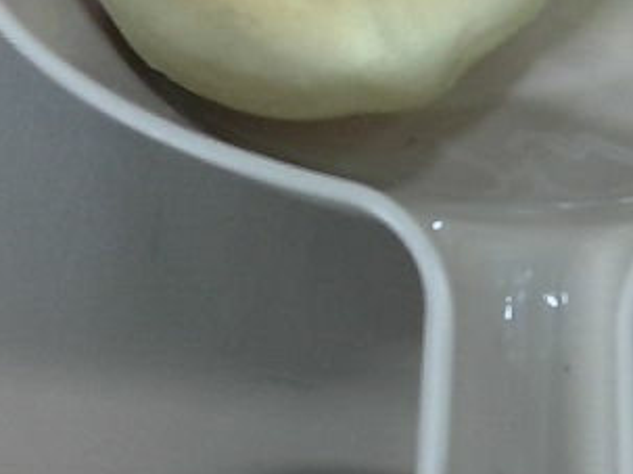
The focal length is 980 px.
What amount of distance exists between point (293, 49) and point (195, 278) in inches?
3.73

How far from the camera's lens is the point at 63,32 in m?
0.193

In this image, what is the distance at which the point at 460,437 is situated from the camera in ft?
0.444

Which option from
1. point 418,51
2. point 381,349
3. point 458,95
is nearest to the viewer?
point 418,51

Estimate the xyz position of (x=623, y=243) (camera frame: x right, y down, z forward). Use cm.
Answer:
(4.4, 0.1, 13.7)

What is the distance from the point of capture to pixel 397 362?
0.263 m

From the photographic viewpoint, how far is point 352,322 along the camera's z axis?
0.264 meters

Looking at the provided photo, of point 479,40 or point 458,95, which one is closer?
point 479,40

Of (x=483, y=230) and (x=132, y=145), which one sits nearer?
(x=483, y=230)

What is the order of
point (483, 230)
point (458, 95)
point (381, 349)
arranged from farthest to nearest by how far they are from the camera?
1. point (381, 349)
2. point (458, 95)
3. point (483, 230)

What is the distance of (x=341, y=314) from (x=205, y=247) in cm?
4.0

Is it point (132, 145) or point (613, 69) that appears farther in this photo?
point (132, 145)

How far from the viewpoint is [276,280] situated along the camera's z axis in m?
0.265

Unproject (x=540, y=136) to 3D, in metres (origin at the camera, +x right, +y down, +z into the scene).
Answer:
(0.049, -0.022, 0.210)

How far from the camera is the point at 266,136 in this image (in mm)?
218

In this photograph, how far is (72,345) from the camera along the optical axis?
0.912ft

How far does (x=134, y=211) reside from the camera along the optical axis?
10.59 inches

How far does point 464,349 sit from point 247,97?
84mm

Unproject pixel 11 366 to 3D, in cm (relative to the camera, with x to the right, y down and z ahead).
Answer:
(-8.3, 3.6, 28.2)

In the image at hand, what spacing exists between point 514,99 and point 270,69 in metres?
0.055

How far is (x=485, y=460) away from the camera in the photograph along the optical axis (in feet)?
0.441

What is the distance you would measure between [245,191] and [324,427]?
0.223 ft
